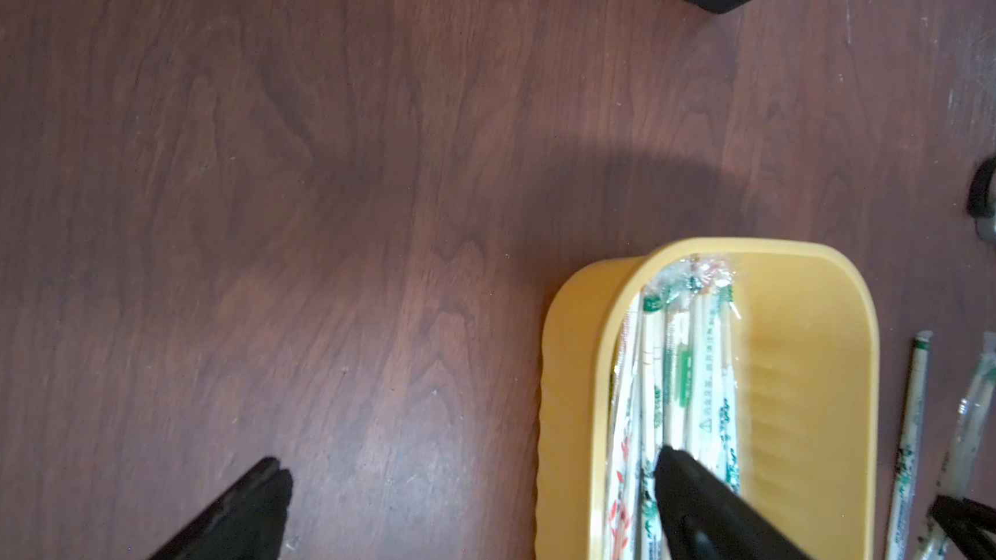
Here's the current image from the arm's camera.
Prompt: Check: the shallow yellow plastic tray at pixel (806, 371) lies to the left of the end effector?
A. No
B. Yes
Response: A

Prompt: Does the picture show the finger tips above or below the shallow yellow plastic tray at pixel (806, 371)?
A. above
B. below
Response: B

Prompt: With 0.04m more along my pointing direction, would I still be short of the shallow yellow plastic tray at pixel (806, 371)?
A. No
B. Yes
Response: B

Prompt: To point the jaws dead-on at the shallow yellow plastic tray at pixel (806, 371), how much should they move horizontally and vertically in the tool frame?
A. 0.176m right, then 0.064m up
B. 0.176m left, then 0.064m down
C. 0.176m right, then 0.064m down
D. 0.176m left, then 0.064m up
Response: C

